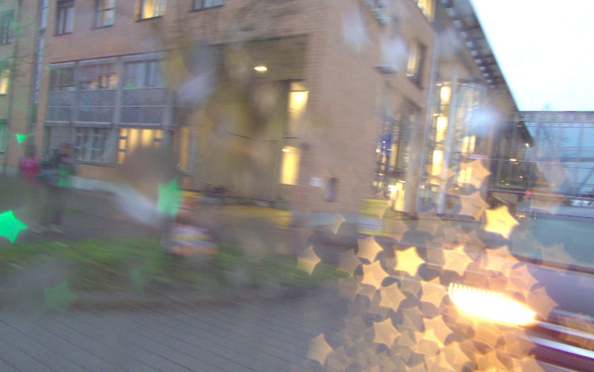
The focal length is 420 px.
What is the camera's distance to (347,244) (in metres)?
11.1

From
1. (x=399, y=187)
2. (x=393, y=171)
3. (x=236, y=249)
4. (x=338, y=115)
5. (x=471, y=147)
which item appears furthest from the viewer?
(x=471, y=147)

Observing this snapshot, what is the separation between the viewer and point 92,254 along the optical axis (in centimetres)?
662

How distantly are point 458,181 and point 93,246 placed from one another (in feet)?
118

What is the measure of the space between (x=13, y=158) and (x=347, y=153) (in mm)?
21729

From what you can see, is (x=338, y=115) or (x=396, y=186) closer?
(x=338, y=115)

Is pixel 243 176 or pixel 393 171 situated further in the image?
pixel 393 171

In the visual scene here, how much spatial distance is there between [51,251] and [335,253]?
5.51 m

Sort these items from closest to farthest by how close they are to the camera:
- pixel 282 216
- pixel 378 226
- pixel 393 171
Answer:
pixel 378 226 < pixel 282 216 < pixel 393 171

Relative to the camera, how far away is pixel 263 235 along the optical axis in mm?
11336

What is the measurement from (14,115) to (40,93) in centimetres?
320

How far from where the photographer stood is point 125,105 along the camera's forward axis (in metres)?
20.6

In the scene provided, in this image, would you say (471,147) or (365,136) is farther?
(471,147)

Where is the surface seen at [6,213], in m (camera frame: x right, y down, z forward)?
(-7.14, 0.66, 10.65)

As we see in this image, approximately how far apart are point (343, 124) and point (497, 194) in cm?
4005

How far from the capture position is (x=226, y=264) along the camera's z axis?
700cm

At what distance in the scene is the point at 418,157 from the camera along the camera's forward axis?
77.7 feet

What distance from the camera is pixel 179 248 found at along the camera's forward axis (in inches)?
220

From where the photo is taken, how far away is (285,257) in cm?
819

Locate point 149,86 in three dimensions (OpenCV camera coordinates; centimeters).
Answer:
(-675, -438, 1977)

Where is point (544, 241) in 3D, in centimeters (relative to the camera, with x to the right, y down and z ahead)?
(324, 69, 524)

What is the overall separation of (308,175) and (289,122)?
7.45 meters

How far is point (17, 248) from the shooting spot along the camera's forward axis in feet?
21.3
